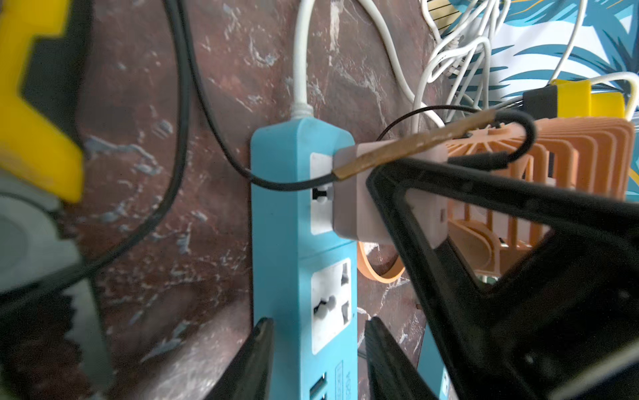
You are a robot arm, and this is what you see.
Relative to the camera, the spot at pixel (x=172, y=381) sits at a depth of 8.6cm.
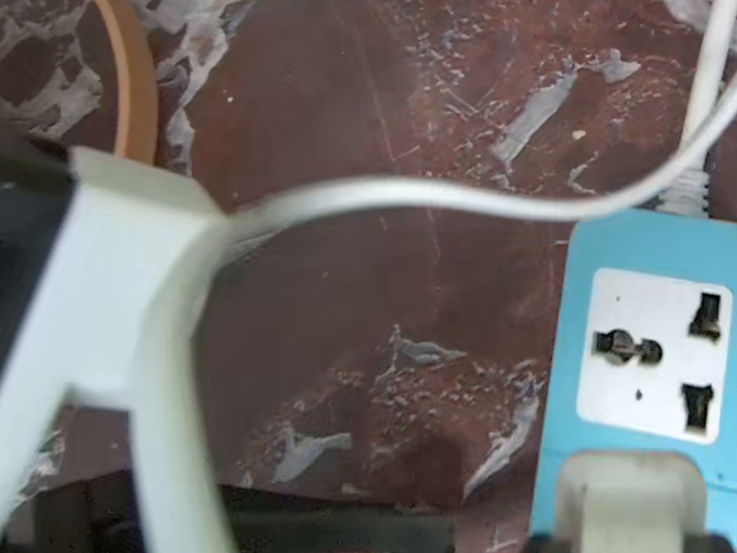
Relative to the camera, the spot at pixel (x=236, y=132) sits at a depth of 26.5cm.
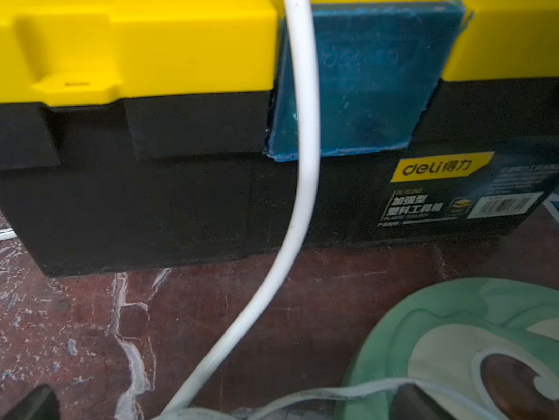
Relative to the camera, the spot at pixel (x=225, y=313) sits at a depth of 21.1cm.
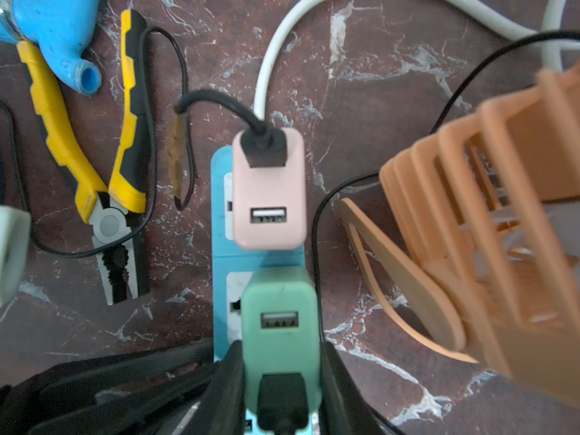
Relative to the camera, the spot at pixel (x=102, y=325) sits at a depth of 15.5cm.
